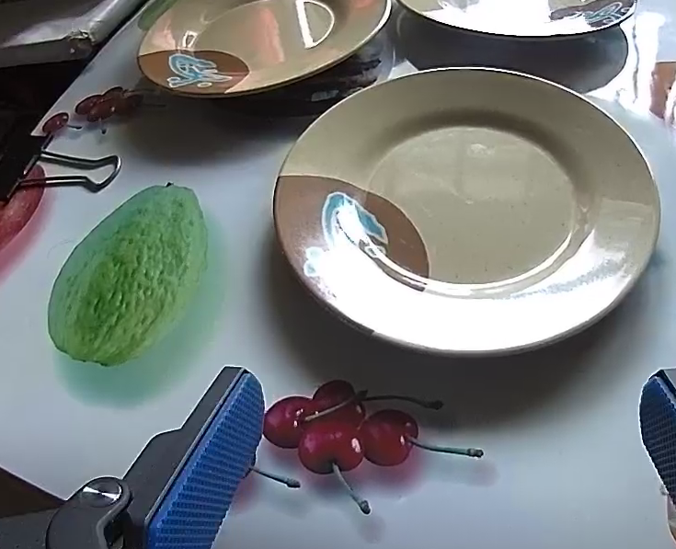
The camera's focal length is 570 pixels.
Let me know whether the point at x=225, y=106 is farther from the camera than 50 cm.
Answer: No
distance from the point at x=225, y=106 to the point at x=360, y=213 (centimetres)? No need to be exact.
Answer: 11 cm
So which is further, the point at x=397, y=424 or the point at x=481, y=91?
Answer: The point at x=481, y=91
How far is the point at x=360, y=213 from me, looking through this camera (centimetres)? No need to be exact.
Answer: 22 cm
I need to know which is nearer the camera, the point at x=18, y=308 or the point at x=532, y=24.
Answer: The point at x=18, y=308
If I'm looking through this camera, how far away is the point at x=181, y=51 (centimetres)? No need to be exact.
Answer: 30 cm
